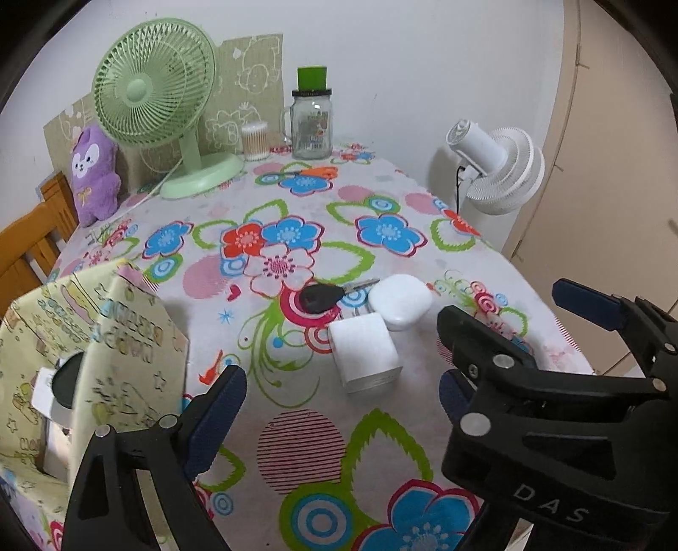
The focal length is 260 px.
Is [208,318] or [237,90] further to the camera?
[237,90]

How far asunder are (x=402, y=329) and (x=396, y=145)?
622mm

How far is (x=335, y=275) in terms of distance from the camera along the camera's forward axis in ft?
0.799

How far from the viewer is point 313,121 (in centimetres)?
38.7

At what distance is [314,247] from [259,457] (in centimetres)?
20.5

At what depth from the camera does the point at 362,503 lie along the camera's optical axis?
12.1 cm

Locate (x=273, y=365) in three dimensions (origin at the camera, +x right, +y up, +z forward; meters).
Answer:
(-0.050, -0.051, 0.183)

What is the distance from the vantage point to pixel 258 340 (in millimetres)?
196

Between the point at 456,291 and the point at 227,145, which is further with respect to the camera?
the point at 227,145

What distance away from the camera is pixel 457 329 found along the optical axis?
99 mm

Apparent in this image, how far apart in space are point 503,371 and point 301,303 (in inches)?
6.96

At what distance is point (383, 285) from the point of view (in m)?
0.213

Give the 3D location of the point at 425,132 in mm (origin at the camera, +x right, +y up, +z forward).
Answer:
(240, 470, 617)

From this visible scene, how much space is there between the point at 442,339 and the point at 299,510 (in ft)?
0.429

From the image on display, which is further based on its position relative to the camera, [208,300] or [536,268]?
[536,268]

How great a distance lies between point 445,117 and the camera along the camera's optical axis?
58.9cm

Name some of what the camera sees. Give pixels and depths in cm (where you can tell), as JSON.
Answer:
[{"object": "white oval case", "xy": [400, 301], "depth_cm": 20.3}, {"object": "green fan", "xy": [156, 84]}, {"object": "black car key", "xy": [320, 296], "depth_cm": 22.3}, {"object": "yellow patterned fabric box", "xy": [106, 339]}, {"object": "purple plush", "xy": [93, 169]}, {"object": "white cube charger", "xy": [364, 353], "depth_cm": 16.6}]

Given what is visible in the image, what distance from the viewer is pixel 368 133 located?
576mm
